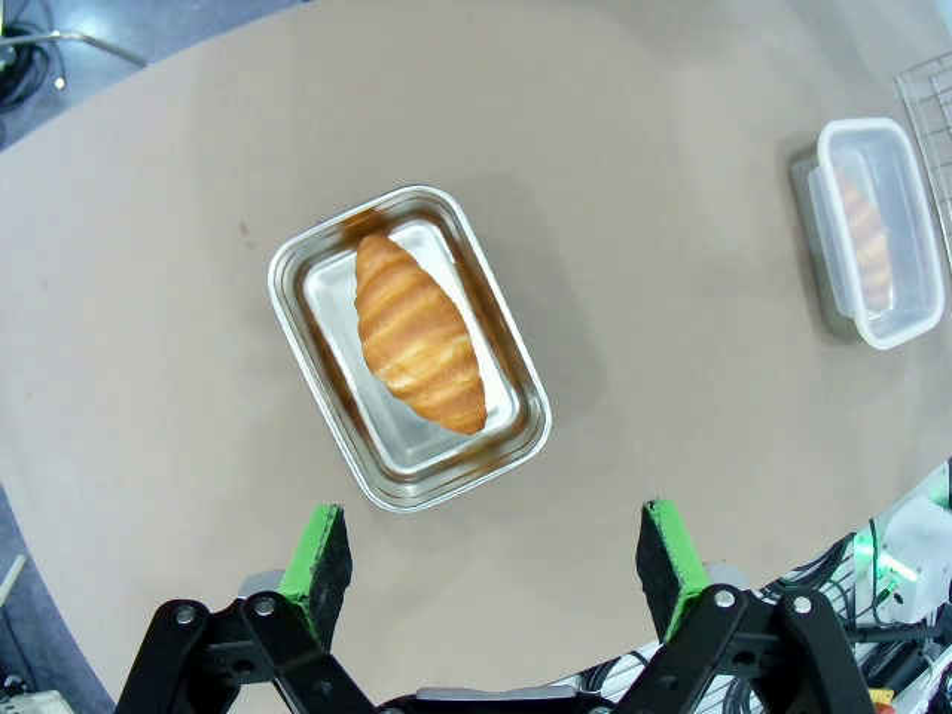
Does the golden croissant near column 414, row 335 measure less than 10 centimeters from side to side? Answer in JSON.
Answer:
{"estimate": true}
